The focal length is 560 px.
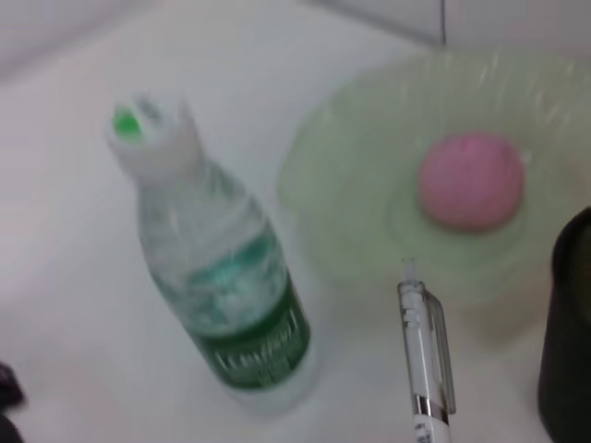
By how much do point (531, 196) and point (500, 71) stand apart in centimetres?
10.6

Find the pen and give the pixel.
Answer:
(425, 361)

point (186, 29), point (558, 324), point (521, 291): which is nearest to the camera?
point (558, 324)

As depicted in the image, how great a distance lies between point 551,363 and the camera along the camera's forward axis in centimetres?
23.1

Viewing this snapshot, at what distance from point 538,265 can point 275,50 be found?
433 millimetres

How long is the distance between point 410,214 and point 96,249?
10.58 inches

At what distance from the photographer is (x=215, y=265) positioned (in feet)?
0.783

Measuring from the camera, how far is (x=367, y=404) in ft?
1.038

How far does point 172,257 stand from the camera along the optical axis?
237 mm

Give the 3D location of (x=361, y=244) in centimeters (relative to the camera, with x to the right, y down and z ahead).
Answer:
(4.1, 1.5, 38.6)

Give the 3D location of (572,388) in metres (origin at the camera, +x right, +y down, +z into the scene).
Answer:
(0.108, 0.066, 0.225)

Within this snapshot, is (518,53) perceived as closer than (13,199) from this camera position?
Yes

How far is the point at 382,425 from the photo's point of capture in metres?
0.305

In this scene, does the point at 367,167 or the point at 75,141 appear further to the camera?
the point at 75,141

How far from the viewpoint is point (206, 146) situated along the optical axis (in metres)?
0.555

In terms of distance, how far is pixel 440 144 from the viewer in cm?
40.2

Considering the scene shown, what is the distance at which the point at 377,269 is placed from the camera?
0.379m

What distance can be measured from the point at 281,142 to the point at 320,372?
0.255 metres
